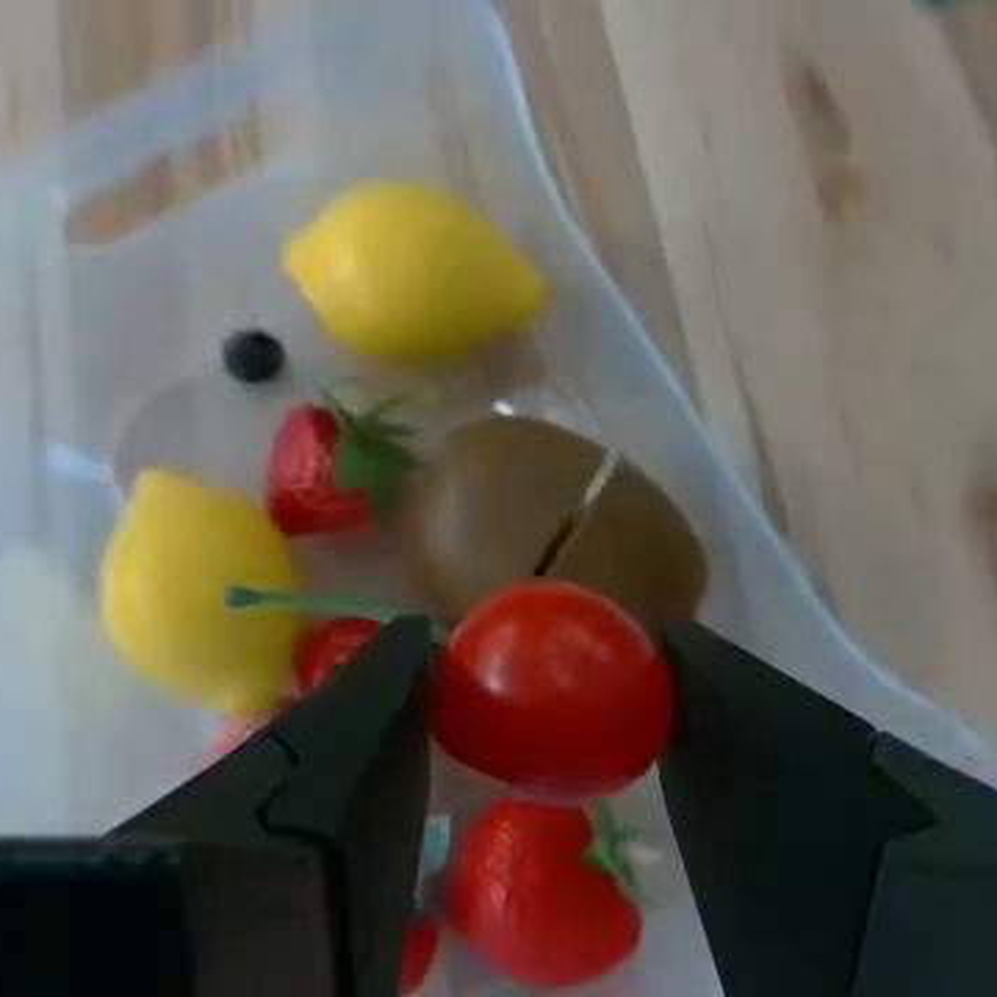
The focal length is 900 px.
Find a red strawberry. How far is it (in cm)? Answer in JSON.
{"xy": [538, 904], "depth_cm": 17.3}
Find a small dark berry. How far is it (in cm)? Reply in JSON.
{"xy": [250, 350], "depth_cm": 23.0}
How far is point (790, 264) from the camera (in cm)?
23.1
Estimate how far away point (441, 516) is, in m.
0.180
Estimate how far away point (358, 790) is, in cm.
6.3
